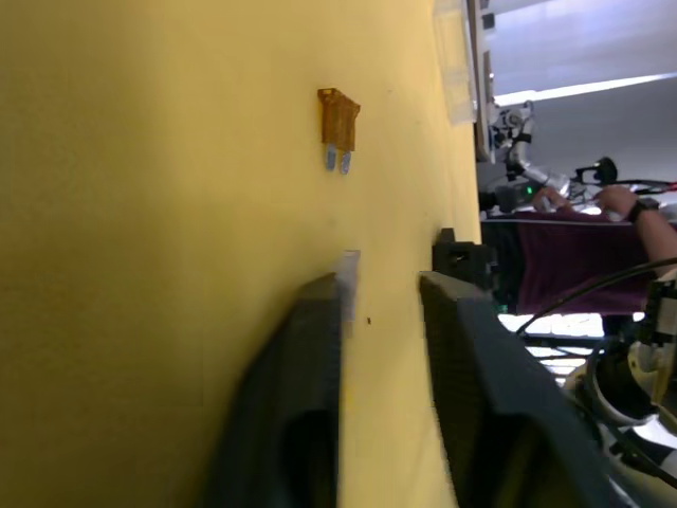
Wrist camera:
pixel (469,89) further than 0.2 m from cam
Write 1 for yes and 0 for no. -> 1
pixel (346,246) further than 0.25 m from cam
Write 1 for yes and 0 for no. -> 0
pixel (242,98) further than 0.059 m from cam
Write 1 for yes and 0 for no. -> 1
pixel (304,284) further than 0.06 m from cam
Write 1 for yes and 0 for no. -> 1
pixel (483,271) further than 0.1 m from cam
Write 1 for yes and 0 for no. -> 1
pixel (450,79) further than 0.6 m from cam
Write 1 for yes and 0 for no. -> 0
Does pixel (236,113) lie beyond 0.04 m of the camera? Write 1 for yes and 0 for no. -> 1
